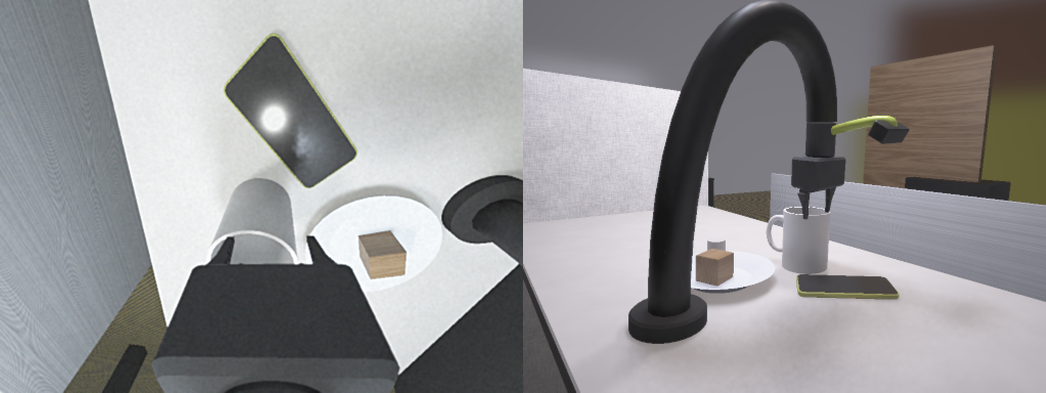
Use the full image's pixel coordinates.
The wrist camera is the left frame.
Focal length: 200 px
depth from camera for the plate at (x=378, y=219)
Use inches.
Estimated at 10.5 inches.
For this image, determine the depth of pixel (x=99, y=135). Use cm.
Somewhere near 59.0 centimeters.
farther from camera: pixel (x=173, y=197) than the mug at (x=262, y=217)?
yes
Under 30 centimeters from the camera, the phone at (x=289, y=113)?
yes
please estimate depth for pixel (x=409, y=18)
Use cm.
Pixel (x=409, y=18) sits about 16.9 centimeters away.
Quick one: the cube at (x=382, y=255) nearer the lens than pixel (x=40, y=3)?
yes
